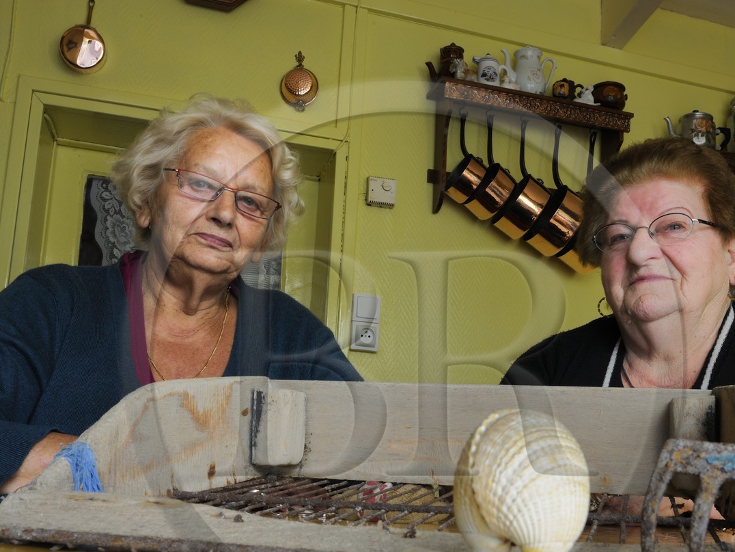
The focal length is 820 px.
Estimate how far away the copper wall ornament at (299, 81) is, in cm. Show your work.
Edges: (300, 50), (301, 111)
Actual size ≈ 16.7 cm
Apparent size = √((301 − 300)² + (111 − 50)²) = 61 px
Distance from the camera = focal length × actual size ÷ apparent size = 820 × 16.7 ÷ 61 = 224.5 cm
